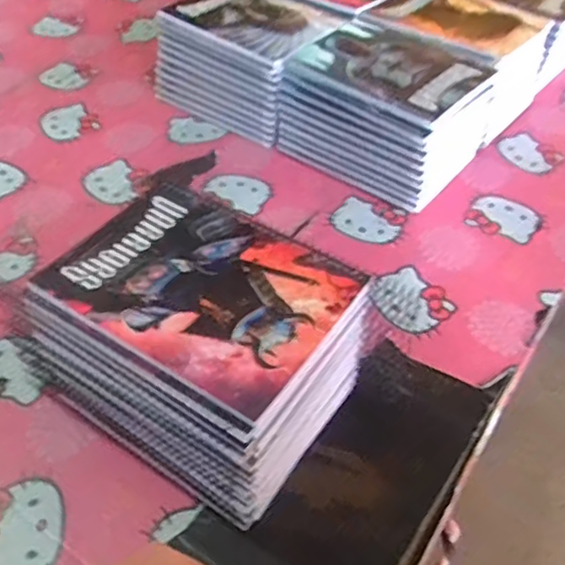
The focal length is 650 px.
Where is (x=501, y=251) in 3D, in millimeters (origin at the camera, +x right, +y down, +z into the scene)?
(242, -34, 719)

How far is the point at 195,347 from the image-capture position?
0.418 metres

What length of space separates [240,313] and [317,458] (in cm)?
16.2

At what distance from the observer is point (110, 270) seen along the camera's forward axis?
1.525ft

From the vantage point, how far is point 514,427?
5.407ft

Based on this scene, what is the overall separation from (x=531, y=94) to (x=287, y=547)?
709mm

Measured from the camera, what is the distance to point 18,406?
55.3cm

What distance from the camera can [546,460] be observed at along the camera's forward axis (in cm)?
160.6

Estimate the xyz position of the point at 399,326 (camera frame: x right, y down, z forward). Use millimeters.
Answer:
(113, 43, 627)

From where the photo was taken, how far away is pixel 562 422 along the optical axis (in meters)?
1.697

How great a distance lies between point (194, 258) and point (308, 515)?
0.712ft

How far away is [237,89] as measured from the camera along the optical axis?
0.812 meters

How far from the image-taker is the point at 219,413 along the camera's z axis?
391 millimetres

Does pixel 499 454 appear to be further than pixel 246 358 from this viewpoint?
Yes

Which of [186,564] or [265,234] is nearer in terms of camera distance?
[186,564]

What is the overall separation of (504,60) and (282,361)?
54.8 cm

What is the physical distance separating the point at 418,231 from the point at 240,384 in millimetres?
394

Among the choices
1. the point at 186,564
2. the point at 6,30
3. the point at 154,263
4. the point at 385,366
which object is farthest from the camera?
the point at 6,30

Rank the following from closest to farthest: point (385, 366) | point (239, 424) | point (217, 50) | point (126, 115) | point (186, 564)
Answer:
point (186, 564), point (239, 424), point (385, 366), point (217, 50), point (126, 115)

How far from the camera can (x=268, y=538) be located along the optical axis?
0.484m

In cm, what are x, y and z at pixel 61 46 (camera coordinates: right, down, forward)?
(-35.1, -37.5, 101.9)

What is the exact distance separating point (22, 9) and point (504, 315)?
0.976 meters

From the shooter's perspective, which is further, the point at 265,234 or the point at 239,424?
the point at 265,234
